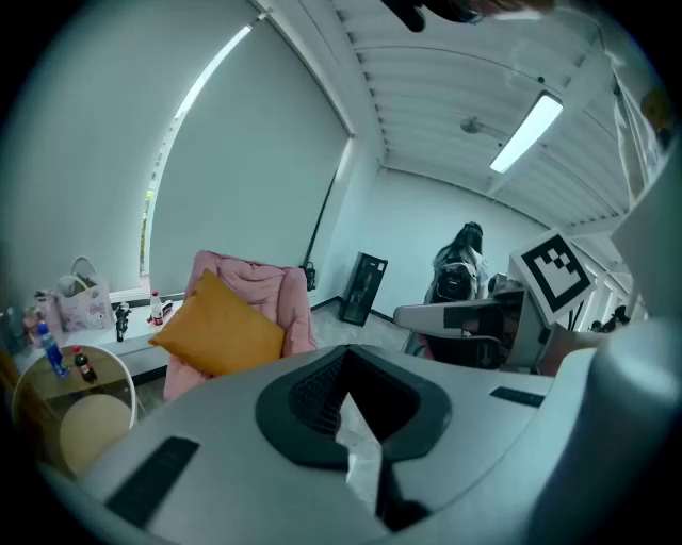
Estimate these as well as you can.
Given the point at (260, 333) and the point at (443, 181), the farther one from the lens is the point at (443, 181).
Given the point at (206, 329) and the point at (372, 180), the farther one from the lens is the point at (372, 180).
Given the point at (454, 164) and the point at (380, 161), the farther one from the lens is the point at (380, 161).
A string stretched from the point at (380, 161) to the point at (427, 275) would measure 2.23 meters.
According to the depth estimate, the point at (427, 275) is 2.58 meters from the camera.
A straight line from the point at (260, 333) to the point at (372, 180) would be 2.90 meters long.
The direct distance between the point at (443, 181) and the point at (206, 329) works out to 3.41 meters.
